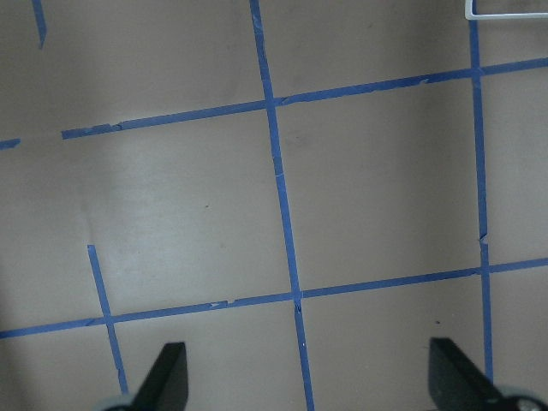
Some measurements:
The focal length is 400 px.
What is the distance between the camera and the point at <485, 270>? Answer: roughly 19.6 in
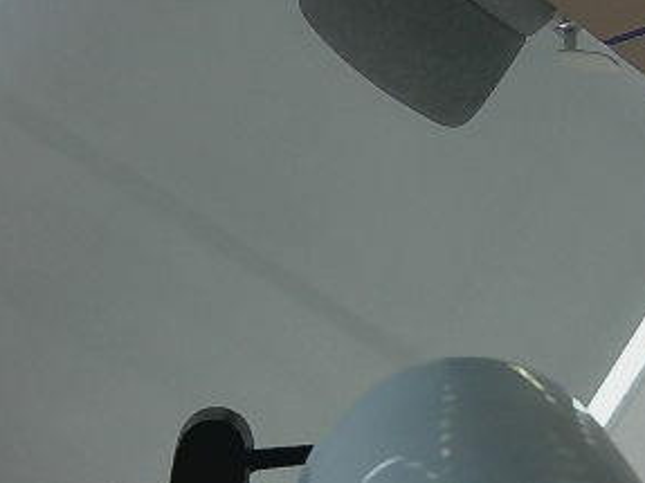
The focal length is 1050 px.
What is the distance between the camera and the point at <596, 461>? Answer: roughly 5.4 in
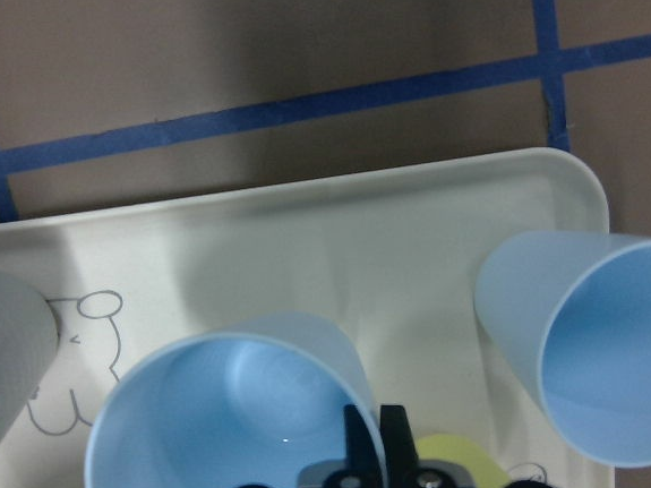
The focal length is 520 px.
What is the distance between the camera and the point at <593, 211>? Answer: roughly 9.3 in
